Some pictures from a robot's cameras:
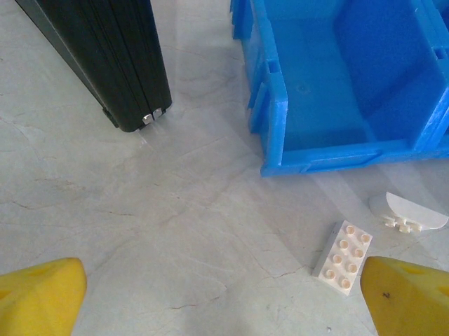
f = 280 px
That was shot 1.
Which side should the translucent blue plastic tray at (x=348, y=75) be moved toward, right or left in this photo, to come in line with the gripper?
left
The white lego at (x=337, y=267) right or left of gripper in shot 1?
right
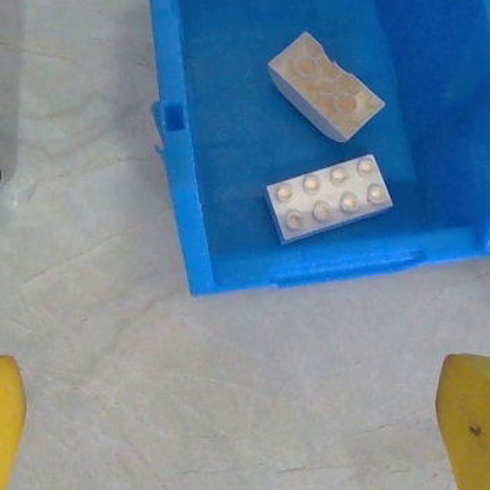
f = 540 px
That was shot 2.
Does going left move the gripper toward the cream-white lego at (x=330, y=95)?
no
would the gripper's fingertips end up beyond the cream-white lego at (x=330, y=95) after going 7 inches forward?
no
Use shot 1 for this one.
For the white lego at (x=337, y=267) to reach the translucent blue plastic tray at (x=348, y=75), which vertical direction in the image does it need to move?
up
